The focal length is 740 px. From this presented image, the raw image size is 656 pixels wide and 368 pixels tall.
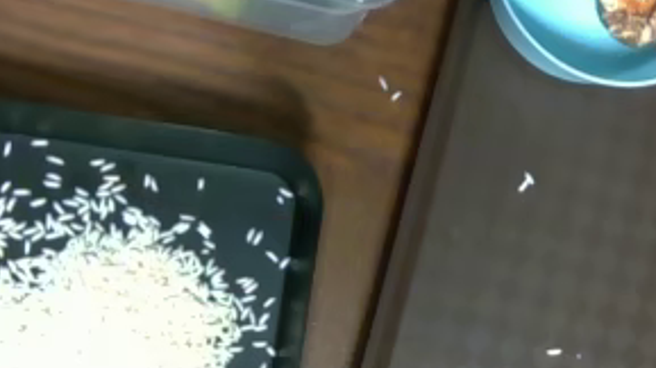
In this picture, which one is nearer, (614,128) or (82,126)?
(82,126)

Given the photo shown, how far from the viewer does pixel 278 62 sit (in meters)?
0.35

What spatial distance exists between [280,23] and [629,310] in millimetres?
215

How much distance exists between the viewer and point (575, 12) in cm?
35.7

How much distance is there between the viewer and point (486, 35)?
1.163ft

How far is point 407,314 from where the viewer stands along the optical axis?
13.39 inches

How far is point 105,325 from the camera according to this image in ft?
1.08

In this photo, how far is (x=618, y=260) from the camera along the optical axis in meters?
0.35

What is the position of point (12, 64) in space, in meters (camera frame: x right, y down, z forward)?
(-0.135, -0.052, 0.340)

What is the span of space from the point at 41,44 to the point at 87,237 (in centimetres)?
8.8

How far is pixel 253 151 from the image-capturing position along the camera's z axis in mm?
334

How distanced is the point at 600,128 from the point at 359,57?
124 millimetres

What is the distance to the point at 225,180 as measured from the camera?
33.9cm

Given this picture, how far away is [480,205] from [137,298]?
0.525 feet

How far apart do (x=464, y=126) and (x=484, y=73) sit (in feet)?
0.09

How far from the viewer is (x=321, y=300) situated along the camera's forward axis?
13.42 inches

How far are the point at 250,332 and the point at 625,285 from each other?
0.596 feet

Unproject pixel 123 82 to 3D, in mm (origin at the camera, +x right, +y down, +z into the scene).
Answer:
(-89, -45, 343)

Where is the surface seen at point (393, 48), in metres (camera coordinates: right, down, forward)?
(0.032, -0.065, 0.354)
